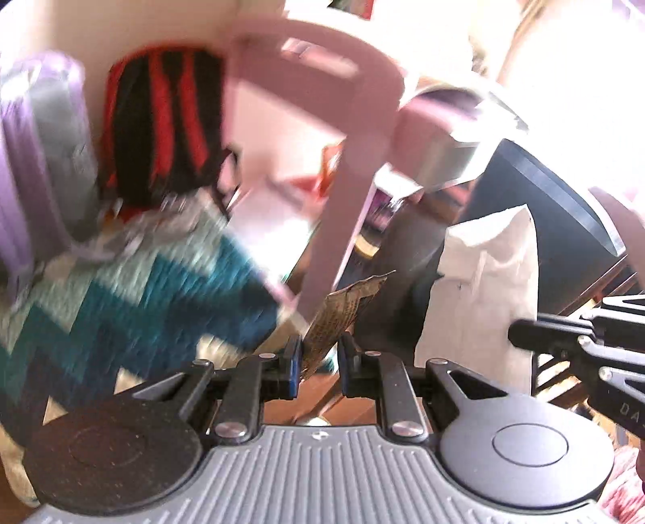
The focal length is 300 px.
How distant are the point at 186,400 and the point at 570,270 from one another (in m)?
0.380

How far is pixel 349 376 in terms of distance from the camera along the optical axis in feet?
0.332

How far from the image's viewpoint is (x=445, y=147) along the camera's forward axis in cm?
30.4

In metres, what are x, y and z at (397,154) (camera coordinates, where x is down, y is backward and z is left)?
(-0.142, -0.347, -0.096)

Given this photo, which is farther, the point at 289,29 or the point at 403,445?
the point at 289,29

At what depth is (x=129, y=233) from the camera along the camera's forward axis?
0.513 meters

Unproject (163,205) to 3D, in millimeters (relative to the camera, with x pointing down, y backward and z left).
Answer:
(-137, -579, 335)

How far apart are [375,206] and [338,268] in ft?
1.445

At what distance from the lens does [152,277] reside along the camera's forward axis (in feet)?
1.612

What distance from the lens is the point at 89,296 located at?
42.8cm

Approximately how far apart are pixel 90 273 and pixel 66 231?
0.122 metres

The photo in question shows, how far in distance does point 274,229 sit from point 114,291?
441mm

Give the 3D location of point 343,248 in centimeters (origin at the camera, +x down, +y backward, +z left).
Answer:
(-3.2, -46.8, -3.7)

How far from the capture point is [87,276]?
45.3 centimetres

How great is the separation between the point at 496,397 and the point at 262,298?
1.570 ft

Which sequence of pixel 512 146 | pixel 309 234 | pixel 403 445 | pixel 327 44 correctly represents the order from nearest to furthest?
pixel 403 445
pixel 512 146
pixel 327 44
pixel 309 234

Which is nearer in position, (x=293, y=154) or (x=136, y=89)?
(x=136, y=89)

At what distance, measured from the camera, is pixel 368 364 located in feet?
0.335

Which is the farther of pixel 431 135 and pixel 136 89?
pixel 136 89

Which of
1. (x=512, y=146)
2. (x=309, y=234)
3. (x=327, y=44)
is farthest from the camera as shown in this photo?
(x=309, y=234)

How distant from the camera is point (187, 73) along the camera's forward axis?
477 millimetres

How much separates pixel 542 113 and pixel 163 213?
1.516 m

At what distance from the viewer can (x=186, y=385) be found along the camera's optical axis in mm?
78
